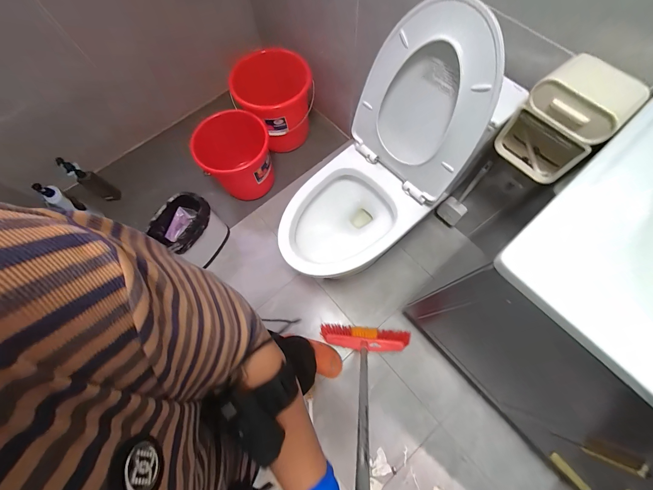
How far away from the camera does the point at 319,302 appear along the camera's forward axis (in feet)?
3.91

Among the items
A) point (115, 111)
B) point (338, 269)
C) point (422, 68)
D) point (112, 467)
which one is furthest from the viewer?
point (115, 111)

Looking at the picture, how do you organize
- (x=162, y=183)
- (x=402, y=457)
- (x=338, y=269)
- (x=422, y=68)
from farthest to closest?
(x=162, y=183)
(x=402, y=457)
(x=338, y=269)
(x=422, y=68)

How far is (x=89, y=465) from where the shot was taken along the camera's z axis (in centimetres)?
12.8

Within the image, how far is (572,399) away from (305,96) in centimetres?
140.0

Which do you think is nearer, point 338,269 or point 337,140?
point 338,269

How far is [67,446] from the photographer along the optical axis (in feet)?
0.40

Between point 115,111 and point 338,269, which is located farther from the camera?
point 115,111

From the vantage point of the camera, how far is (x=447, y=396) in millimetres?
1057

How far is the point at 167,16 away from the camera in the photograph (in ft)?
3.22

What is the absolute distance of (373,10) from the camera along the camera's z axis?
3.398 ft

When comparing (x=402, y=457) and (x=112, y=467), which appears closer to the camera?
(x=112, y=467)

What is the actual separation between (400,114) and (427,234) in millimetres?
665

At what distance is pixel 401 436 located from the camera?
102.6cm

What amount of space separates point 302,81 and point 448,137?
752 mm

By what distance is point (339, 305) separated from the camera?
1193 millimetres

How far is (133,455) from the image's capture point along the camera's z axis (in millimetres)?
147

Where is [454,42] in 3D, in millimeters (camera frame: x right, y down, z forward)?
(278, -439, 597)

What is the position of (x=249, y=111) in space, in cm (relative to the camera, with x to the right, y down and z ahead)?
(-33.3, -57.9, 119.3)

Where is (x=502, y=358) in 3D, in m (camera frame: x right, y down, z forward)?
(0.597, 0.382, 0.930)

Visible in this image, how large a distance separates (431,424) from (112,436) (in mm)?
1171

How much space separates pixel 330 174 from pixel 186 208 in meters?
0.64

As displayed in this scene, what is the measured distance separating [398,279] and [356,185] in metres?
0.45
